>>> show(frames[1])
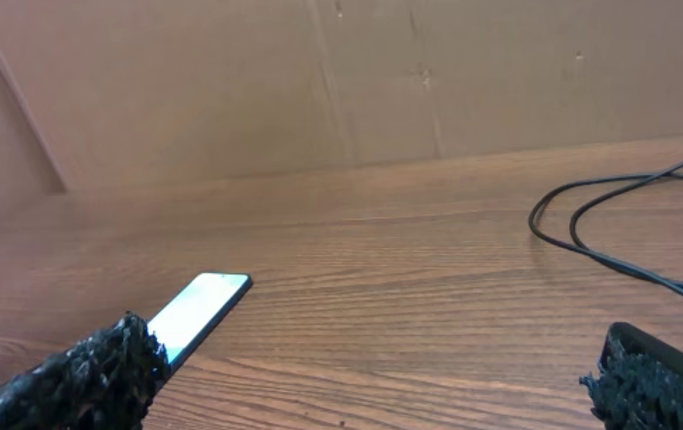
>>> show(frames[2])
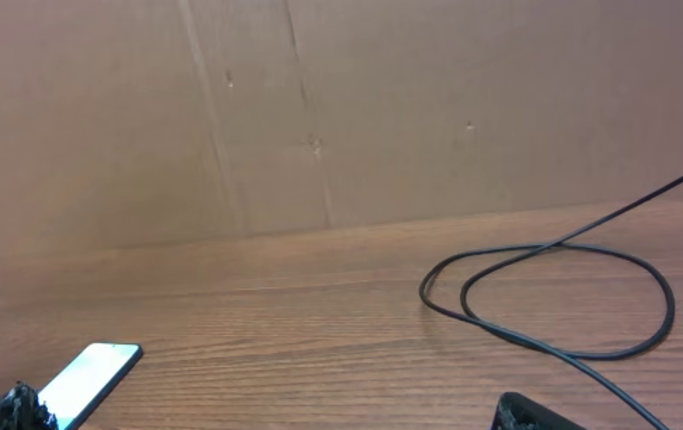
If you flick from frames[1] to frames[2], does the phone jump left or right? left
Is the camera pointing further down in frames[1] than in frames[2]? yes
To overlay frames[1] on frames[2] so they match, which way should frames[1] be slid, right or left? left
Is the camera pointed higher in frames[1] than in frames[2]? no
